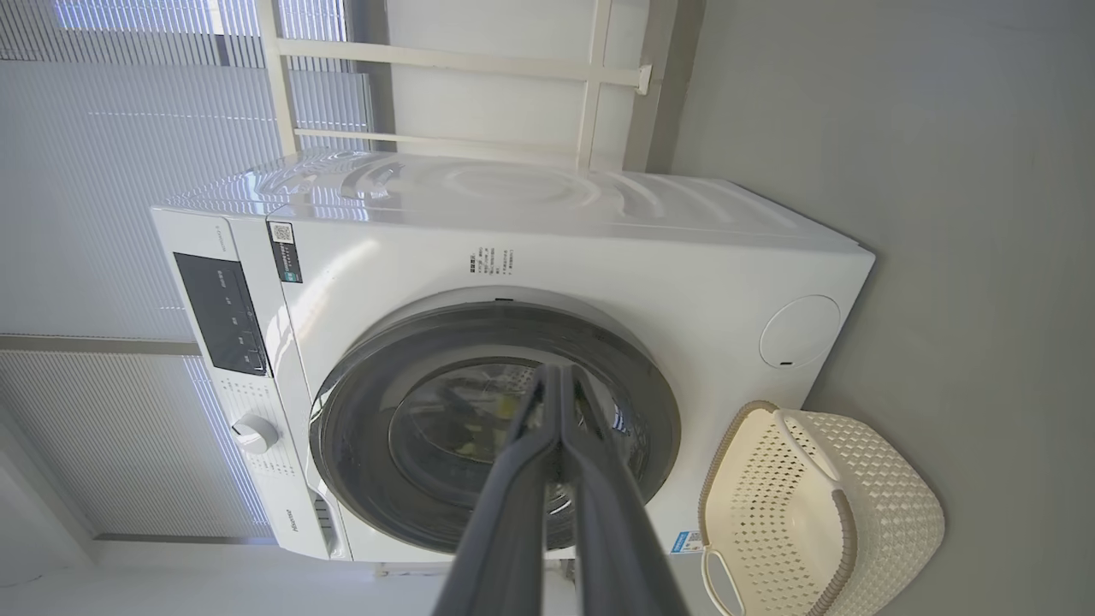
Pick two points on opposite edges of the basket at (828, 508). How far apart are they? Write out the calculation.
Actual size ≈ 28.9 cm
Edge pixels: (700, 508), (940, 508)
Size in pixels = 940 - 700 = 240 px
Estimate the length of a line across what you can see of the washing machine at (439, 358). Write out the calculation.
Actual size ≈ 74.4 cm
Edge pixels: (202, 350), (817, 373)
Size in pixels = sqrt((817 - 202)^2 + (373 - 350)^2) = 615 px
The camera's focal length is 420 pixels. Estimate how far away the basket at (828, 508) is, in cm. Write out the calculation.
Distance = focal length * actual size / size in pixels = 420 * 28.9 / 240 = 50.6 cm
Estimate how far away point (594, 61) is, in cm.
94.9
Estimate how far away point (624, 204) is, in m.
0.54
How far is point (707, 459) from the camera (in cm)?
60.7
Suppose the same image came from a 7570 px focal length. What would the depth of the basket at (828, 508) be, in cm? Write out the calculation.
Distance = focal length * actual size / size in pixels = 7570 * 28.9 / 240 = 911.6 cm
